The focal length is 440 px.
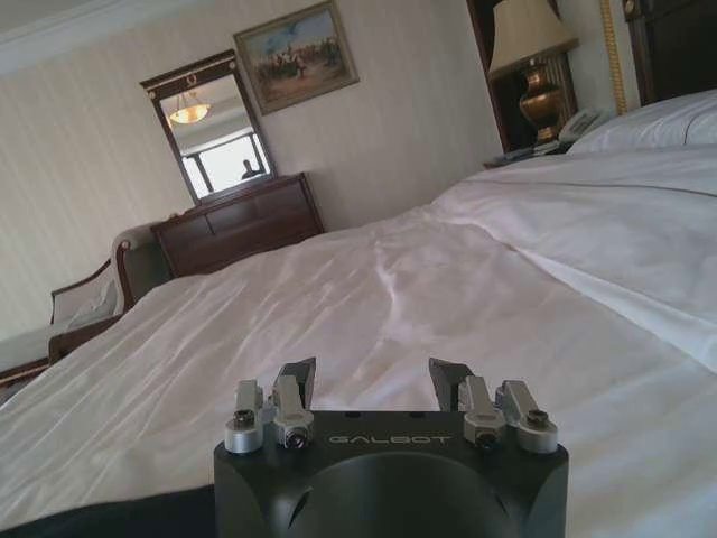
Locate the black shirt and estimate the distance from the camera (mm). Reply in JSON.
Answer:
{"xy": [101, 517], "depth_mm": 401}

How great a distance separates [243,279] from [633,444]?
44.75 inches

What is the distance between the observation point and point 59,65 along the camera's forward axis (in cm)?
322.1

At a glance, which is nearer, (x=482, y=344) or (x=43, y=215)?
(x=482, y=344)

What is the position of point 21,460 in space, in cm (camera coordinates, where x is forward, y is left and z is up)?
(62.7, 47.6, -26.8)

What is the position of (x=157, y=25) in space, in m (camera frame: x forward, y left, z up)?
(3.194, 1.437, 1.826)

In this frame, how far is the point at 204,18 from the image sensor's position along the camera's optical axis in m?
3.201

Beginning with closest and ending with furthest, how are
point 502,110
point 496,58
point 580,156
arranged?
point 580,156
point 496,58
point 502,110

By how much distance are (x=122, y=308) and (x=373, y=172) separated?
209.3 cm

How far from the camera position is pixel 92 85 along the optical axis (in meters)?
3.267

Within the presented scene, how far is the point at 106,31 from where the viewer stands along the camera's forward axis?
3163 millimetres

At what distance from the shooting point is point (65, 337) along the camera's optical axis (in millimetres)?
1742

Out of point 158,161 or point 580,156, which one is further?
point 158,161

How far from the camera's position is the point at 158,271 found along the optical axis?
3337mm

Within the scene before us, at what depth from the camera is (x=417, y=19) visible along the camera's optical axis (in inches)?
128.80

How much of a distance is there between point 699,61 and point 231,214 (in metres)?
2.602

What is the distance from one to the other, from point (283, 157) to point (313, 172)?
254 millimetres

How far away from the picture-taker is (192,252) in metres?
3.125
